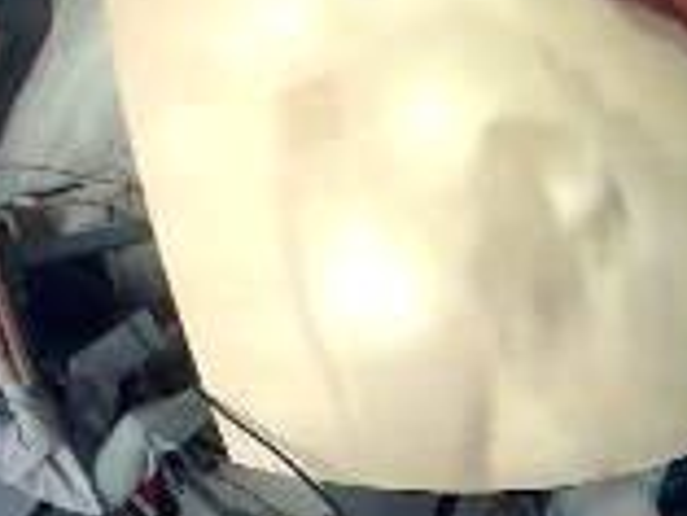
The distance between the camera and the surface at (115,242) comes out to 94.5 cm.
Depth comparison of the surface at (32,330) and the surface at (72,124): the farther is the surface at (72,124).
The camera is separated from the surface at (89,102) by 139.6 cm.
